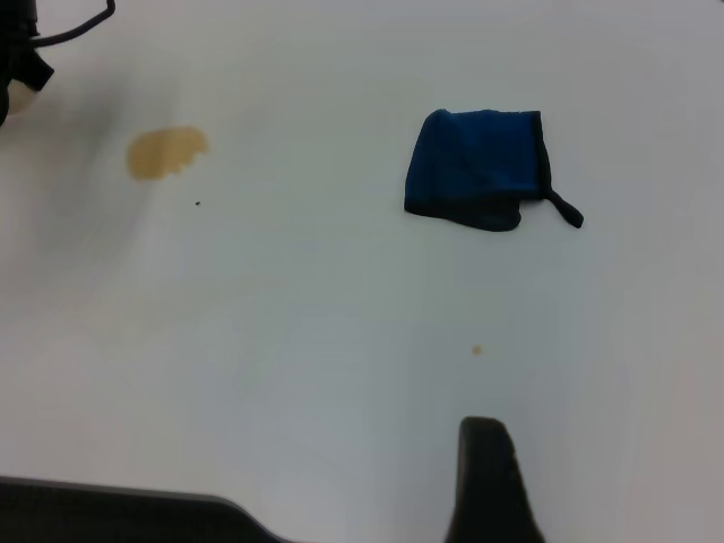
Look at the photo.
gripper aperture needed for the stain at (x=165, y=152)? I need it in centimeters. 7
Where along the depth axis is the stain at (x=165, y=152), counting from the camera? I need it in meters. 0.62
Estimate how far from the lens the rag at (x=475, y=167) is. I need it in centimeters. 60
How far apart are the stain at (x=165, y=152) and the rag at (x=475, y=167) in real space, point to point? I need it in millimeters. 277
